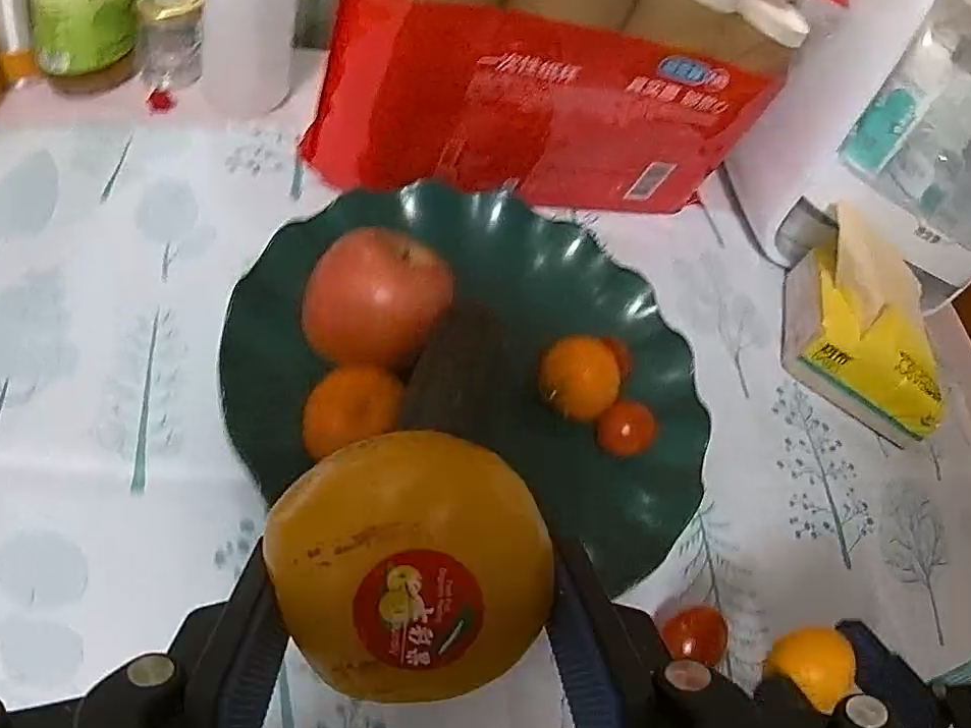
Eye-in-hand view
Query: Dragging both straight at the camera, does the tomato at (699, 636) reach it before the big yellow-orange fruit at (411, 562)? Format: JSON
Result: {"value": "no"}
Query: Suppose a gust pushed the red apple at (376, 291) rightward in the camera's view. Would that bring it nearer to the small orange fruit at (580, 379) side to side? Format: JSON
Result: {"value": "yes"}
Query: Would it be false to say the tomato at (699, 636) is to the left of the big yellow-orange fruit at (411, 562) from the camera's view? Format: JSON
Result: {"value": "yes"}
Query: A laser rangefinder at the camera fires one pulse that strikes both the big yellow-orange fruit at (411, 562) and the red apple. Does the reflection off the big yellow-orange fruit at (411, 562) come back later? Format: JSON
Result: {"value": "no"}
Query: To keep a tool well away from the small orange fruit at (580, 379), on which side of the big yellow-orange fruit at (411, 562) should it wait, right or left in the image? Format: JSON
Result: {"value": "left"}
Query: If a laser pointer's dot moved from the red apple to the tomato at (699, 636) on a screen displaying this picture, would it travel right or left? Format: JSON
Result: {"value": "right"}
